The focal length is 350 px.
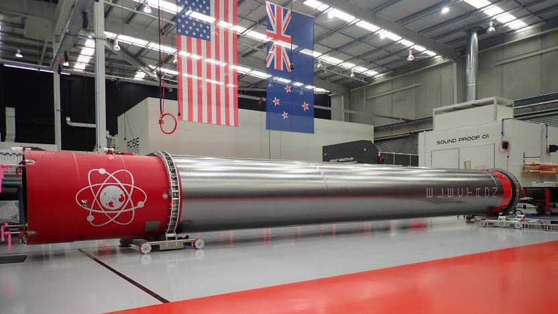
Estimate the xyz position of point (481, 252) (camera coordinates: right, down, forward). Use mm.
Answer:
(1600, 756, 2787)

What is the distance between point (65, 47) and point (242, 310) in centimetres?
655

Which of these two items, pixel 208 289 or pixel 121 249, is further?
pixel 121 249

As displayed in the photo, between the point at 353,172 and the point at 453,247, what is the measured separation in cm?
130

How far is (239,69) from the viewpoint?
12.7 m

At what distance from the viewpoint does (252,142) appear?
988 centimetres

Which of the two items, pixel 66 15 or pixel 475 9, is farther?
pixel 475 9

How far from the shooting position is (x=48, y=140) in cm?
1212

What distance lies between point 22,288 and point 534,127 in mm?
7728

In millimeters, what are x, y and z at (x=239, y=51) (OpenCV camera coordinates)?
(-1329, -3579, 11930)

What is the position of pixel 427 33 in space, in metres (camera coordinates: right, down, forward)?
(4.78, -3.98, 11.33)

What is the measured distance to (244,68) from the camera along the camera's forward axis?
12727 millimetres

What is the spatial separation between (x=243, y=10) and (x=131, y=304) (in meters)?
9.06

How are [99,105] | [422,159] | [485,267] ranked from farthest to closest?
[422,159] > [99,105] > [485,267]

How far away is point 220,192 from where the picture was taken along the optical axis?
10.2 ft

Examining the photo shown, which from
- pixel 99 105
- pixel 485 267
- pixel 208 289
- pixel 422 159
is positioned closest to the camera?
pixel 208 289

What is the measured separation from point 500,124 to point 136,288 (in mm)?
6638

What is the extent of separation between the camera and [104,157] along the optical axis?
9.52 feet

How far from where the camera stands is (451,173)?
480 cm

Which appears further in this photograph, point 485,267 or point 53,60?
point 53,60

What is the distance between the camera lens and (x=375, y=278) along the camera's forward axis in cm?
196

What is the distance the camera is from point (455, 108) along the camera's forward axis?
25.2ft

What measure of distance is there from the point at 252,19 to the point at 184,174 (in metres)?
7.87
